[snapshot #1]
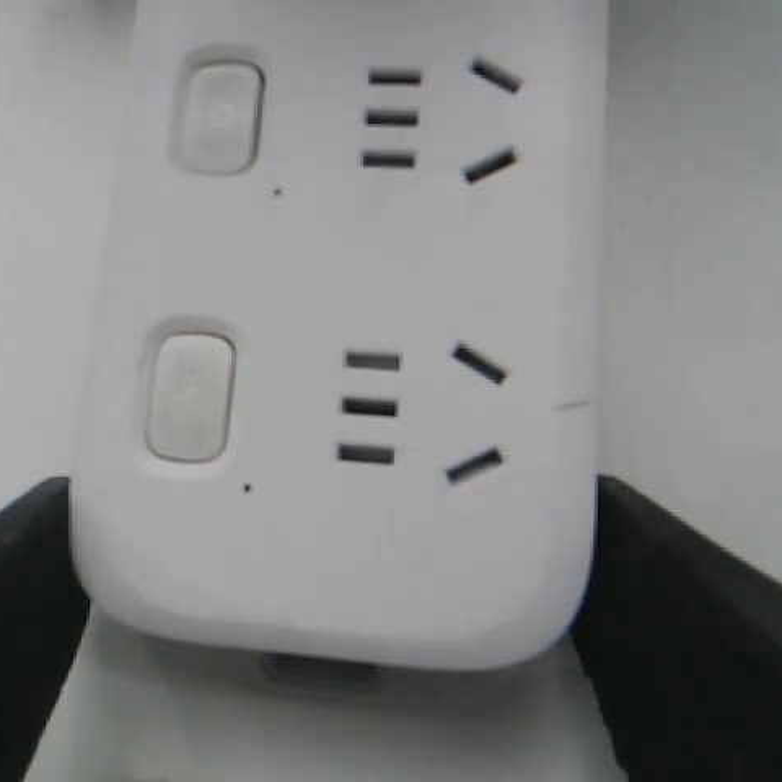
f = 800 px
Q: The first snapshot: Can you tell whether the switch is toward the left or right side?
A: Left.
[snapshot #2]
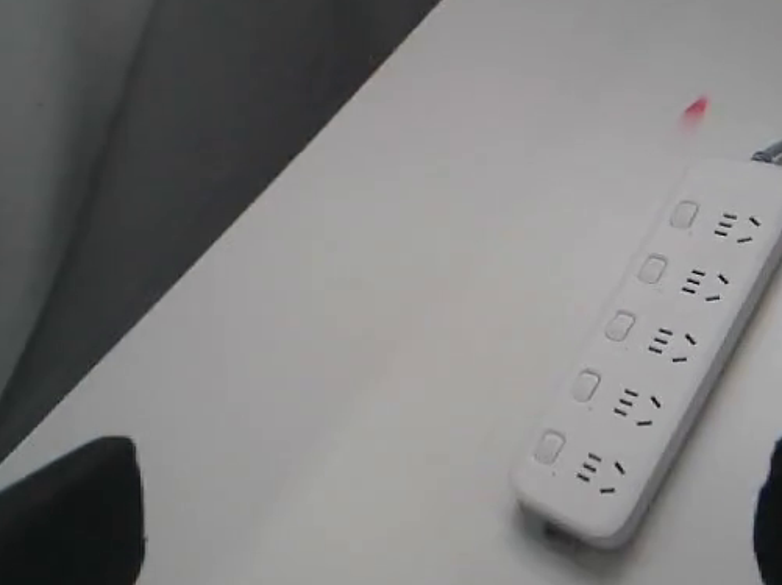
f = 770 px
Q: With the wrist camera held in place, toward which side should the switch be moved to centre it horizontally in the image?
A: Left.
